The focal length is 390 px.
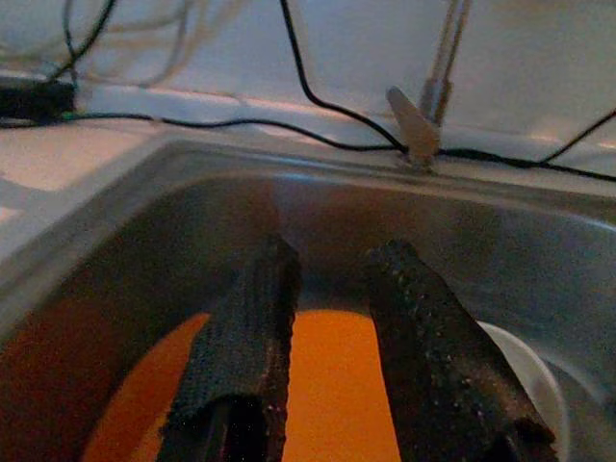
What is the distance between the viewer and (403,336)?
72 mm

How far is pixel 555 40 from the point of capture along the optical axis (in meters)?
0.379

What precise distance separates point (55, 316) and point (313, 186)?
0.238 m

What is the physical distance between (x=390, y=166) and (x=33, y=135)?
370mm

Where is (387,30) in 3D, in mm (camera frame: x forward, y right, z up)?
(381, 82, 198)

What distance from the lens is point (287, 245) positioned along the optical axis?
0.302ft

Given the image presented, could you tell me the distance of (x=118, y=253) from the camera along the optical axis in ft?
0.869

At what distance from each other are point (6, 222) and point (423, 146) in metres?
0.341

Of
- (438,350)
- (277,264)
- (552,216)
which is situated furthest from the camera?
(552,216)

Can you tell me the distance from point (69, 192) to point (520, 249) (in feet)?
1.336

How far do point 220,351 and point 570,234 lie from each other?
1.299ft

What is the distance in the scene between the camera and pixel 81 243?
0.793 ft

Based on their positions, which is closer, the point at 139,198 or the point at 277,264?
the point at 277,264

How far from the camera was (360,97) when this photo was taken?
0.420m

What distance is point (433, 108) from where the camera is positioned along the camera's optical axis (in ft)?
1.236

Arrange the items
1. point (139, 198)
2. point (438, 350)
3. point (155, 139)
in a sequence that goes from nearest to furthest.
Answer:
point (438, 350)
point (139, 198)
point (155, 139)

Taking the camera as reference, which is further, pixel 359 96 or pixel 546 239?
pixel 359 96

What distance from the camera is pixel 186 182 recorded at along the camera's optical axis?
0.342 meters

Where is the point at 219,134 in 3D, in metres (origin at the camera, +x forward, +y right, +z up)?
(0.435, -0.098, 0.106)

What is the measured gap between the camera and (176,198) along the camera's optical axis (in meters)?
0.328

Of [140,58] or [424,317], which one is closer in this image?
[424,317]

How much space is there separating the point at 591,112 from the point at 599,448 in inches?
13.10

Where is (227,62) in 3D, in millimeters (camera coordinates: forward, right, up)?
(423, -87, 184)
